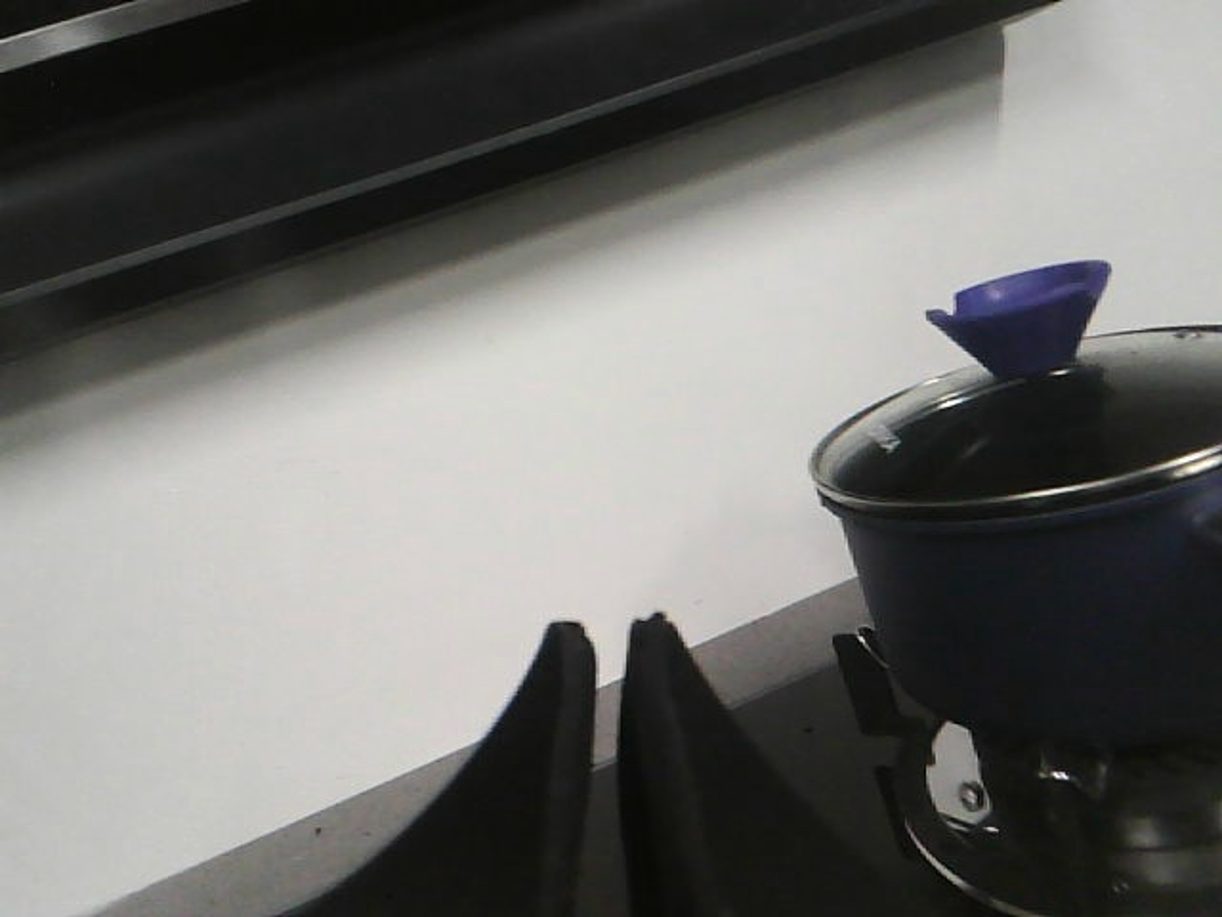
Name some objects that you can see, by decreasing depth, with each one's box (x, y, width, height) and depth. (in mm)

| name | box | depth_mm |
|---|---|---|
| black range hood | [0, 0, 1050, 355] | 434 |
| dark blue cooking pot | [811, 262, 411, 487] | 273 |

